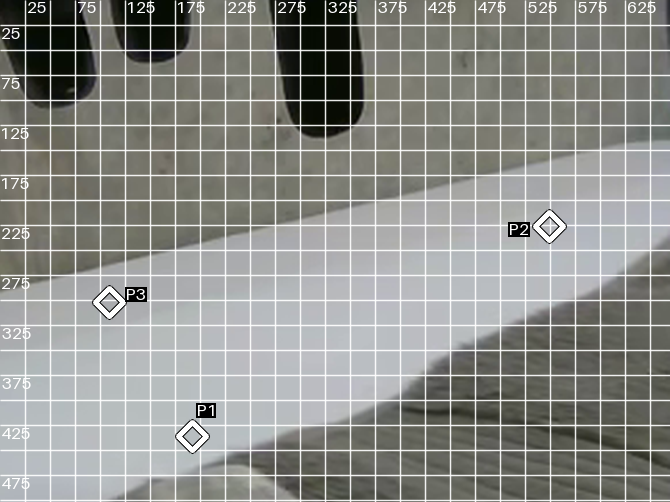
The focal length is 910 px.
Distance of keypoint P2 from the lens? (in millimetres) Roughly 623 millimeters from the viewpoint.
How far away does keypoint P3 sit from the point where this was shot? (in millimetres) About 549 millimeters.
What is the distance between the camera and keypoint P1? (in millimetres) Estimated at 349 millimeters.
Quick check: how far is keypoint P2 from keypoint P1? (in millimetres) Close to 352 millimeters.
